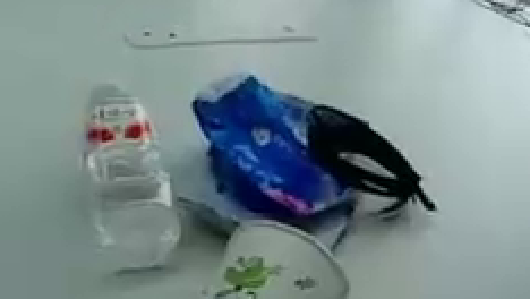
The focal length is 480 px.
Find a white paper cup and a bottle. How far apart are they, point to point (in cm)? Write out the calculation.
White paper cup: at (279, 284), depth ~ 22.7 cm
Bottle: at (139, 232), depth ~ 28.6 cm
Gap in the image plane ~ 8.5 cm
Depth gap = 28.6 - 22.7 = 5.9 cm
Total distance = sqrt(gap in the image plane**2 + depth gap**2) = sqrt(8.5**2 + 5.9**2) = 10.3 cm
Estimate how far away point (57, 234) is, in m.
0.297
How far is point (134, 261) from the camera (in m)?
0.288
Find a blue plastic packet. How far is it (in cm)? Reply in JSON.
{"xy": [254, 125], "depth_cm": 39.2}
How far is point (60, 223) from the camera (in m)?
0.305
